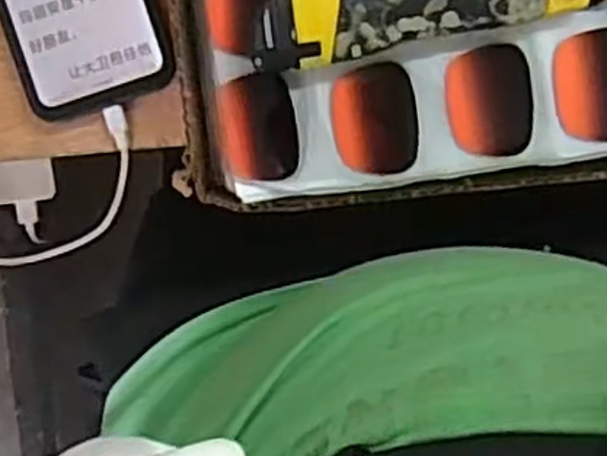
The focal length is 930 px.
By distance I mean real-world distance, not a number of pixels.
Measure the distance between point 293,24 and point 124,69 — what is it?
127 millimetres

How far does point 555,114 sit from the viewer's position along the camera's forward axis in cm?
41.4

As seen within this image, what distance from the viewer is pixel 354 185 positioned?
423 mm

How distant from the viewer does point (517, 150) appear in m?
0.42

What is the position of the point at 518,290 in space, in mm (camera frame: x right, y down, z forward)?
(87, 25, 389)

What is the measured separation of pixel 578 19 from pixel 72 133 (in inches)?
10.37

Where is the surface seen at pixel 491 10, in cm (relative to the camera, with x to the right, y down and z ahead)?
(7.8, -9.1, 39.0)

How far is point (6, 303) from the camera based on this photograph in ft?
3.82

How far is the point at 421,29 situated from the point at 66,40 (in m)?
0.19

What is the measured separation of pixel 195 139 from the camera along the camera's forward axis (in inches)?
17.08

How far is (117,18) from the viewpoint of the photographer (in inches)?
18.57

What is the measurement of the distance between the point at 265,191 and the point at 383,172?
2.11 inches

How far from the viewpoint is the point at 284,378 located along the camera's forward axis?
0.38m

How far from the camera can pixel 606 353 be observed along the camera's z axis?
340 mm

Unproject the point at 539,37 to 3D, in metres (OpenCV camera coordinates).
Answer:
(0.102, -0.083, 0.407)

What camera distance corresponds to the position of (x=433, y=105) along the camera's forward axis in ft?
1.35

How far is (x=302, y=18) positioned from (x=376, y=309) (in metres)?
0.12
